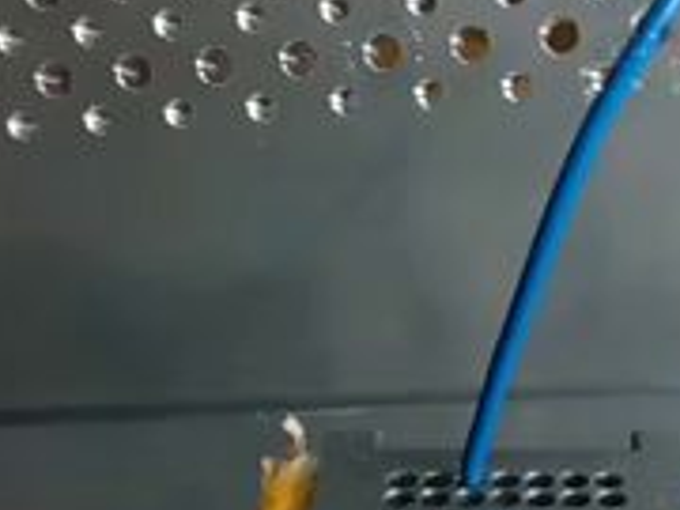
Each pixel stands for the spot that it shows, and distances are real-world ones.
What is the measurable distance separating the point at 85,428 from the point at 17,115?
0.077 m

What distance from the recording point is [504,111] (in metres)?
0.254

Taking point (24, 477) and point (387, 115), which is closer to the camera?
point (387, 115)

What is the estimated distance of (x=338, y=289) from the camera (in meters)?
0.268

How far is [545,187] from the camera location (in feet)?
0.828

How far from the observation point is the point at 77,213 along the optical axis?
0.286 metres

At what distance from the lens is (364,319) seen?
0.876ft

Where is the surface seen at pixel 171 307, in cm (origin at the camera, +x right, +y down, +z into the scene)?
(-4.0, 1.3, 28.1)

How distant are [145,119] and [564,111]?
99 millimetres

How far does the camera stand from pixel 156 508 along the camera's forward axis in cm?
28.6

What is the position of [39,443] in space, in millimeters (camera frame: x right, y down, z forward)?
(-74, 47, 294)

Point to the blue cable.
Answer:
[572, 198]

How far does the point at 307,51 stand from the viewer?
0.873ft

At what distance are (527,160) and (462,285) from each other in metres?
0.032

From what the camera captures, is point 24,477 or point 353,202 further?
point 24,477

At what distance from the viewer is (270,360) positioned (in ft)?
0.901

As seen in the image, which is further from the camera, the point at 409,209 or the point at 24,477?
the point at 24,477

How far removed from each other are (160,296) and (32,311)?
3.4 centimetres
